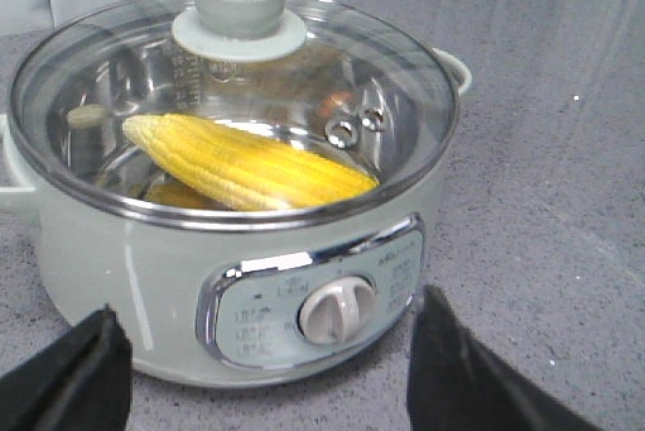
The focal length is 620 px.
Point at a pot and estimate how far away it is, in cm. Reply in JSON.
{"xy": [226, 296], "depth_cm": 26.9}
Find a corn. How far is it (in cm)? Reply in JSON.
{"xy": [251, 172], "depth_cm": 35.2}
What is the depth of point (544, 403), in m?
0.08
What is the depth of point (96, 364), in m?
0.10
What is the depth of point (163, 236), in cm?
25.7
